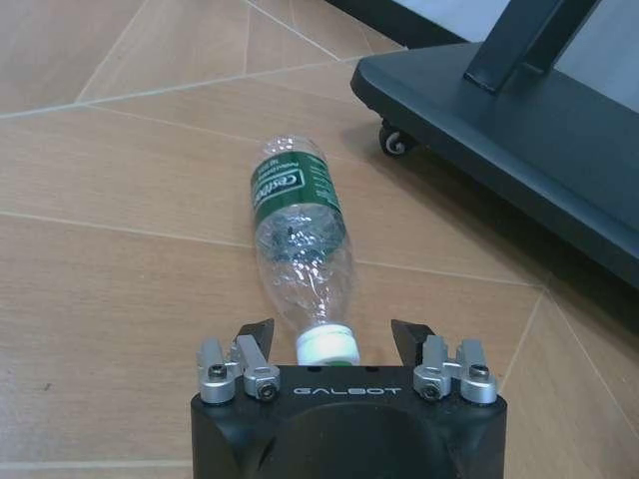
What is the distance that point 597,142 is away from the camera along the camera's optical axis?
1.353 feet

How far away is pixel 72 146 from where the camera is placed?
0.296 meters

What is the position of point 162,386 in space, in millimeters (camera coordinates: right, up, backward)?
(-77, -72, -195)

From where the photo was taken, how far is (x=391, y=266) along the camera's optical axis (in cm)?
31.0

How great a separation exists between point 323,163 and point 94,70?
10.47 inches

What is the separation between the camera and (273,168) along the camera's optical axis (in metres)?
0.263

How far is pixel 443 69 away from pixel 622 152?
0.689ft

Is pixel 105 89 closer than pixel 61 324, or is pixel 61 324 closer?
pixel 61 324

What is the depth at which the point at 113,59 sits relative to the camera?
1.325ft

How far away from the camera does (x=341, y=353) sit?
7.52 inches

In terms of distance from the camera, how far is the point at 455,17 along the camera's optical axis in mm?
694

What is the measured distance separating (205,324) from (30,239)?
11.6cm

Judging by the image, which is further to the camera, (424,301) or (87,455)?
(424,301)

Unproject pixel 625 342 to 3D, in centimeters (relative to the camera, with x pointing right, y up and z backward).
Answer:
(26.4, -8.6, -33.1)

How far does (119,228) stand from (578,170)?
0.374 meters

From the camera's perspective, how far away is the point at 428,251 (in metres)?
0.337

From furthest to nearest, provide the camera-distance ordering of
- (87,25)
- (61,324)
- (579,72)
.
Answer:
1. (579,72)
2. (87,25)
3. (61,324)

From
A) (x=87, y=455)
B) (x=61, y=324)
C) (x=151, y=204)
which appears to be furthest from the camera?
(x=151, y=204)

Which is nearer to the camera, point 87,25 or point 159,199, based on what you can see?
point 159,199

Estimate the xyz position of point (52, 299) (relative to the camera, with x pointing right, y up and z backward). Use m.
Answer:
(-0.141, -0.031, -0.208)

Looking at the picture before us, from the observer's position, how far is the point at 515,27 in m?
0.382

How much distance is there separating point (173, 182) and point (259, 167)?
0.246ft

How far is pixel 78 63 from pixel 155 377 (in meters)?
0.339
